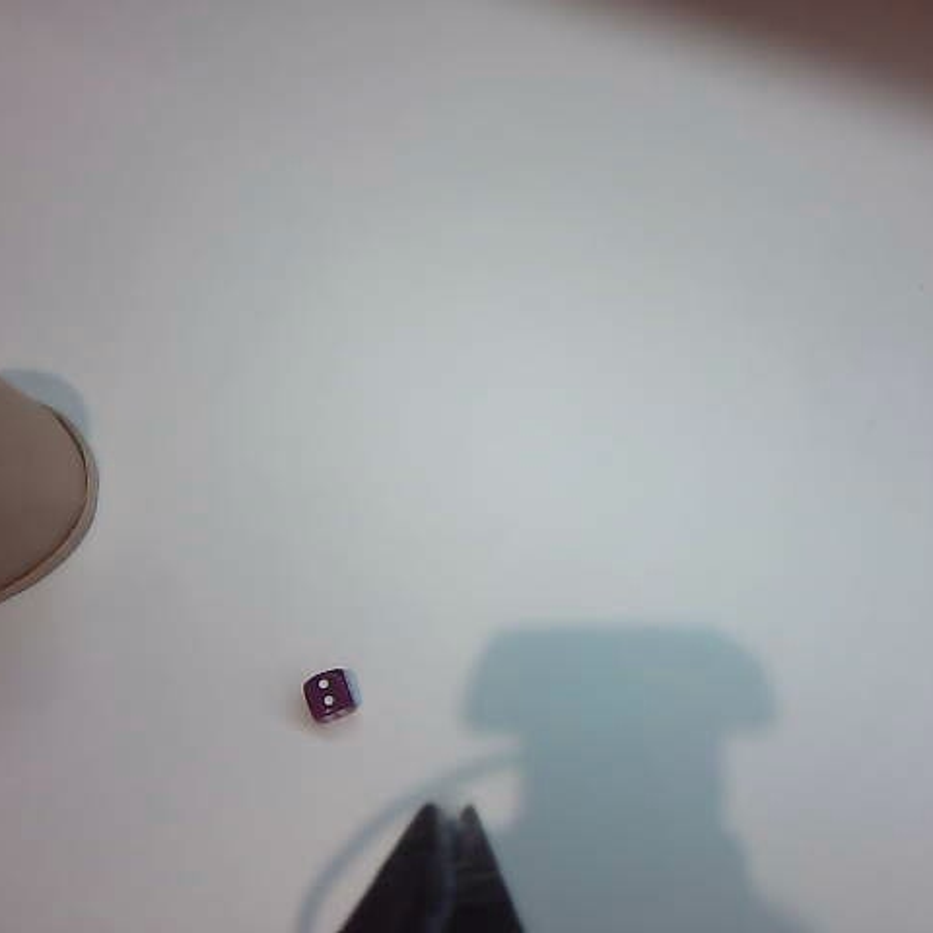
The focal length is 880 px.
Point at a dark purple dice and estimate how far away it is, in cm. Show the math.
Pixel: (331, 691)
Edge pixels: (307, 702), (355, 686)
Size in the image = √((355 − 307)² + (702 − 686)²) = 51 px
Actual size ≈ 1.4 cm
Depth = focal length × actual size ÷ size in the image = 880 × 1.4 ÷ 51 = 24.2 cm
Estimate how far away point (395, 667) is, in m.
0.269
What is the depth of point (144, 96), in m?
0.357
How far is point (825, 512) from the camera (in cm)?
29.2
